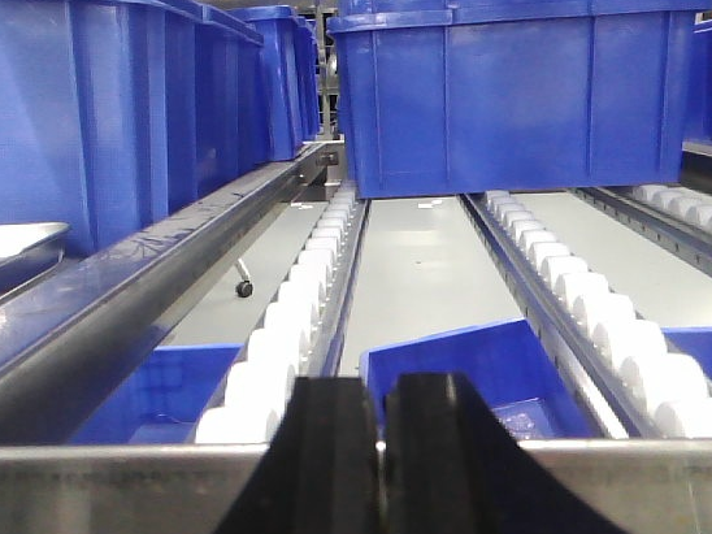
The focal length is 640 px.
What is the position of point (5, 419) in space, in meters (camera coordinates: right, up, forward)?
(-0.114, -0.049, 0.216)

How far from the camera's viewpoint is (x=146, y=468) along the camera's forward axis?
14.6 cm

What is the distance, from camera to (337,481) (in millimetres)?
84

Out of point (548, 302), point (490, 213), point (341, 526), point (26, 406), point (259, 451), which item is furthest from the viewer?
point (490, 213)

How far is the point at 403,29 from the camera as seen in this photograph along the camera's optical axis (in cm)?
61.1

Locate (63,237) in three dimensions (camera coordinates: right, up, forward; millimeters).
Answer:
(-193, 20, 431)

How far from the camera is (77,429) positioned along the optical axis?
260mm

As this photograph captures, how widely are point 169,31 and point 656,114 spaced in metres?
0.462

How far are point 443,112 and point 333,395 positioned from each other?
1.875ft

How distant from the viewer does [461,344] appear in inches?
39.66

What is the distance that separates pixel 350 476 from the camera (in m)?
0.085

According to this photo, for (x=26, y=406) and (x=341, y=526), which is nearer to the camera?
(x=341, y=526)

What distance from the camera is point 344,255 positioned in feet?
1.599

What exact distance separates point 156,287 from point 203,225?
11.3 centimetres

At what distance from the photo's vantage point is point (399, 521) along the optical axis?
0.077m

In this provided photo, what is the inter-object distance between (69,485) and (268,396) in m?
0.091

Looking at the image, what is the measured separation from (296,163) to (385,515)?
0.816 meters

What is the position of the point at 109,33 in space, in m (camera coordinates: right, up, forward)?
(-0.154, 0.147, 0.402)

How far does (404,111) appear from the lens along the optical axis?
0.648m

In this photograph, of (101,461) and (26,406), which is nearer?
(101,461)

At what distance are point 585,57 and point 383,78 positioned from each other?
0.633ft

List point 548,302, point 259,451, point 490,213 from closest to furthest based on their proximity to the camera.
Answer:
point 259,451 < point 548,302 < point 490,213

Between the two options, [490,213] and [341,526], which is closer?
[341,526]
